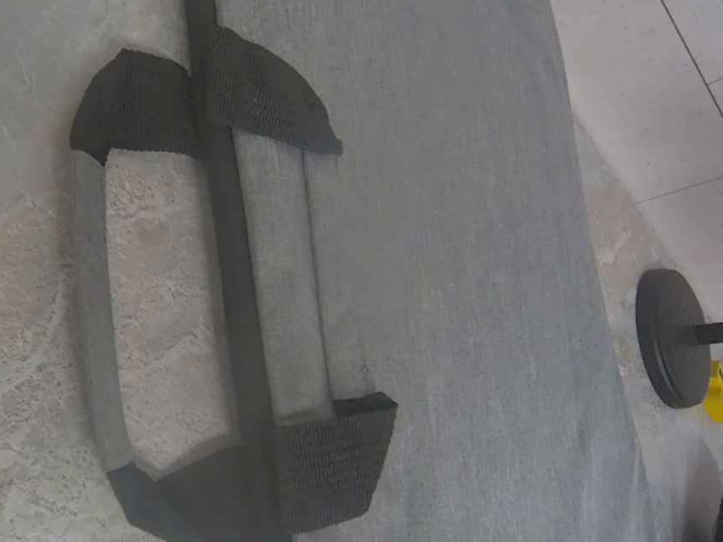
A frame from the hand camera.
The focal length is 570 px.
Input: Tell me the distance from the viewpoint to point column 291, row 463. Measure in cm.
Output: 20cm
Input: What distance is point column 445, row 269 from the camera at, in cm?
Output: 28cm
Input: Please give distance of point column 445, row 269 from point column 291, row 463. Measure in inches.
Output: 5in
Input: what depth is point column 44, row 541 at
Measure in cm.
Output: 16cm
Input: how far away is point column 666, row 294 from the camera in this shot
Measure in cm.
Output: 56cm
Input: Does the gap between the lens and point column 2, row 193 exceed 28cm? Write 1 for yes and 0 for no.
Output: 0
